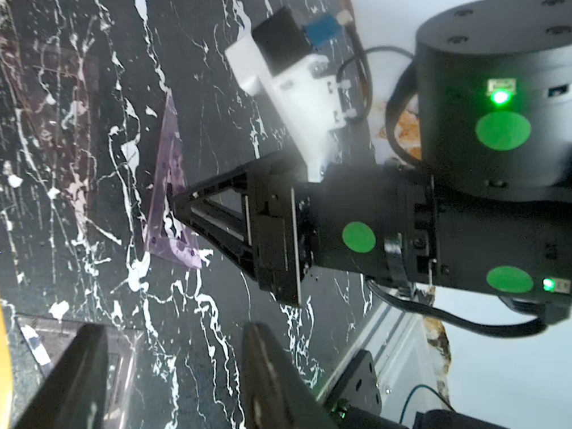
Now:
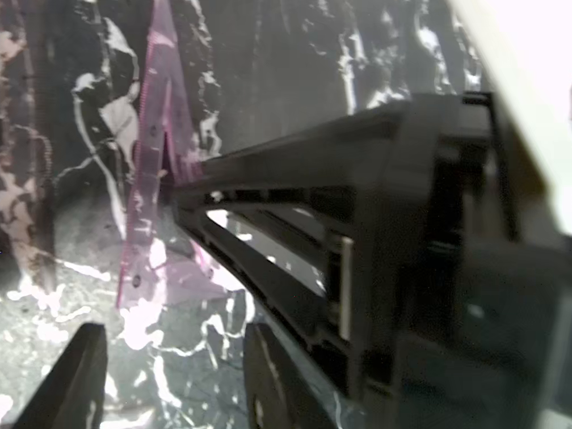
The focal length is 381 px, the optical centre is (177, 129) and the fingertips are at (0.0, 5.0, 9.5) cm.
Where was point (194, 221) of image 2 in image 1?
[184, 213]
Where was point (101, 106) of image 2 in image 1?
[121, 144]
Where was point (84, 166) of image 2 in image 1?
[111, 176]
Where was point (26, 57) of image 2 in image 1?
[88, 115]
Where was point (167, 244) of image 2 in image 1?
[152, 229]
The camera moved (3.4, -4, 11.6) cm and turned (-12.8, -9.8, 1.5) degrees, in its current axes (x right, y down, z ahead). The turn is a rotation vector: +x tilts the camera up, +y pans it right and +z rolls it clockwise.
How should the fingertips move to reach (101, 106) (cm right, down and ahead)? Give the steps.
In image 1: (121, 144)
Lens distortion: small
Corrected for the turn = (121, 144) rotated by (12.8, 9.8, -1.5) degrees = (186, 59)
Parallax in x = 186 - 101 = 85 px
Pixels from centre = 186 - 177 = 9 px
Depth = (focal length × move right - pixels from centre × move ahead) / parallax = (381 × 3.4 - 9 × 11.6) / 85 = (1295.4 - 104.4) / 85 = 1191 / 85 = 14.0 cm
Right of the camera = (x - centre x) × depth / focal length = (101 - 177) × 14.0 / 381 = -2.8 cm
Down from the camera = (y - centre y) × depth / focal length = (106 - 129) × 14.0 / 381 = -0.8 cm
Offset = (right, down, depth) - fingertips = (-2.8, -0.8, 14.0) - (0.0, 5.0, 9.5) = (-2.8, -5.8, 4.5) cm
Between the fingers? no
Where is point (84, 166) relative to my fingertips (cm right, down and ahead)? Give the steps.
In image 1: (111, 176)
Lens distortion: small
Corrected for the turn = (111, 176) rotated by (12.8, 9.8, -1.5) degrees = (177, 91)
Parallax in x = 177 - 84 = 93 px
Pixels from centre = 177 - 177 = 0 px
Depth = (focal length × move right - pixels from centre × move ahead) / parallax = (381 × 3.4 - 0 × 11.6) / 93 = (1295.4 - 0) / 93 = 1295.4 / 93 = 13.9 cm
Right of the camera = (x - centre x) × depth / focal length = (84 - 177) × 13.9 / 381 = -3.4 cm
Down from the camera = (y - centre y) × depth / focal length = (166 - 129) × 13.9 / 381 = 1.3 cm
Offset = (right, down, depth) - fingertips = (-3.4, 1.3, 13.9) - (0.0, 5.0, 9.5) = (-3.4, -3.7, 4.4) cm
Between the fingers? no
